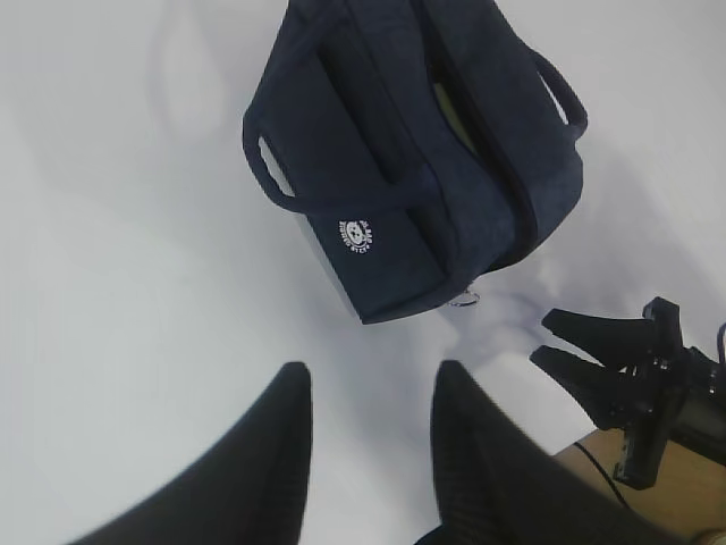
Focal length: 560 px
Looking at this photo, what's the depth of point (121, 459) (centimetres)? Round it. I'd say 43 centimetres.
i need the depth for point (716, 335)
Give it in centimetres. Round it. Somewhere near 62 centimetres.
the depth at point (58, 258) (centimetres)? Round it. 45 centimetres, roughly.
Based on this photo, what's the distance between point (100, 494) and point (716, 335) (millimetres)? Estimated: 622 millimetres.
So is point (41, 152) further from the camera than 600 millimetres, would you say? no
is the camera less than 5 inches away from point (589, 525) yes
